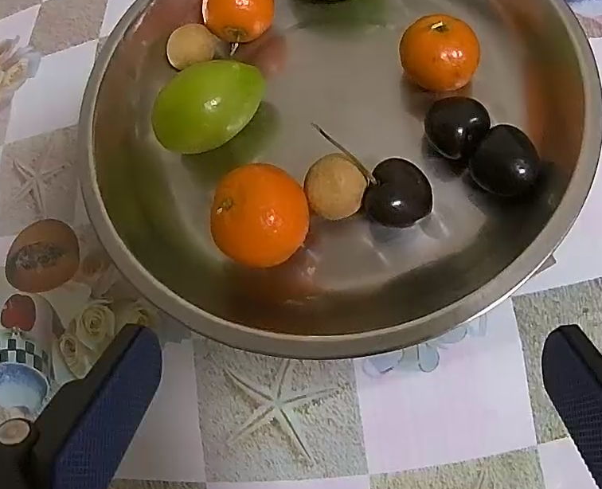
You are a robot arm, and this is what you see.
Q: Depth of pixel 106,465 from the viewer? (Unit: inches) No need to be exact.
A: 3
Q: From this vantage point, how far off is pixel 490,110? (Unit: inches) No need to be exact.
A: 8
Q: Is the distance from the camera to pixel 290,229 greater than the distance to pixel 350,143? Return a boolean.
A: false
